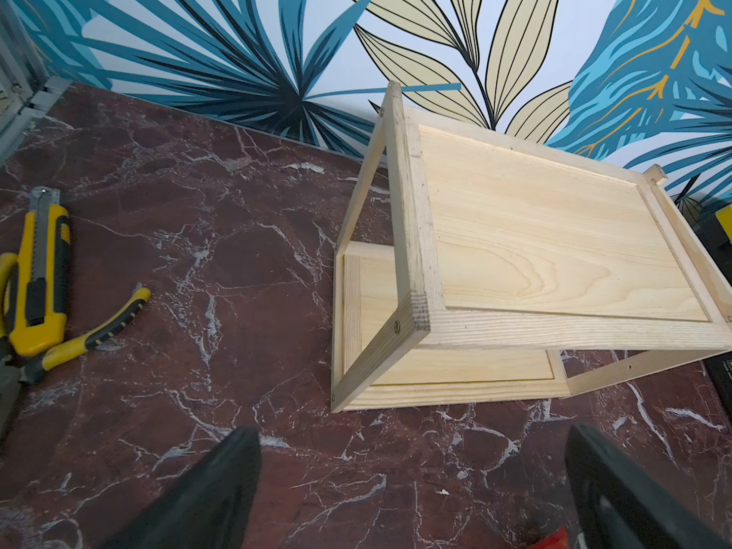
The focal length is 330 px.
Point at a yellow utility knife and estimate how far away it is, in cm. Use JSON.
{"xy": [36, 333], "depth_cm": 26.8}
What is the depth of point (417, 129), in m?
0.254
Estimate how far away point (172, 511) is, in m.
0.063
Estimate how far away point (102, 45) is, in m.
0.396
